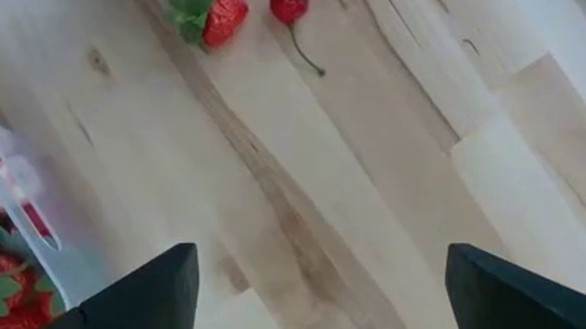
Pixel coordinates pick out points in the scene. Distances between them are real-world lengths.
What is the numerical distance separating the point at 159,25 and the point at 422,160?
169 millimetres

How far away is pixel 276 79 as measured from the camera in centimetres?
27.8

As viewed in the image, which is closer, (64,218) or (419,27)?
(64,218)

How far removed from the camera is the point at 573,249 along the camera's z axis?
0.273m

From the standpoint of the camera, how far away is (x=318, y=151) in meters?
0.274

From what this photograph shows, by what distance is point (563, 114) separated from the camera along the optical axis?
28.1 centimetres

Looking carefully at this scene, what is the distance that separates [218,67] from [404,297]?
0.546ft

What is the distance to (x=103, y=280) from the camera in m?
0.260

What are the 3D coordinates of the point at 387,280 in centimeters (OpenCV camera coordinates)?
(5.3, 6.5, 26.8)

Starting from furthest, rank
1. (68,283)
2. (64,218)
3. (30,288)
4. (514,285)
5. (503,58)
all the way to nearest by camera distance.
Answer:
(503,58), (64,218), (30,288), (68,283), (514,285)

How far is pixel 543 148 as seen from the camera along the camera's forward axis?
27.8 cm

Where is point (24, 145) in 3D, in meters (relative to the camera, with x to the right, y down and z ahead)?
(-0.147, -0.010, 0.263)

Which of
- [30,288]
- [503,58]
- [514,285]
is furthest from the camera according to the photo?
[503,58]

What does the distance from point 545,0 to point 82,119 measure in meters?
0.277

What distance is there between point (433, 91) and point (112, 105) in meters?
0.184

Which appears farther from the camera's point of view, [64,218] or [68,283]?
[64,218]

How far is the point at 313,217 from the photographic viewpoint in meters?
0.270

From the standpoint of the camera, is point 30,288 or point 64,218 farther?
point 64,218

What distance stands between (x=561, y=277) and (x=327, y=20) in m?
0.199

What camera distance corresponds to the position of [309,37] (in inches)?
11.06

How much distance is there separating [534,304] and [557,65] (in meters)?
0.249

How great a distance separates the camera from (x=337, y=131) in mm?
276

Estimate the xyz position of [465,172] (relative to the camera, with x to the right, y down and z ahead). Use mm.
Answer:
(98, 5, 275)
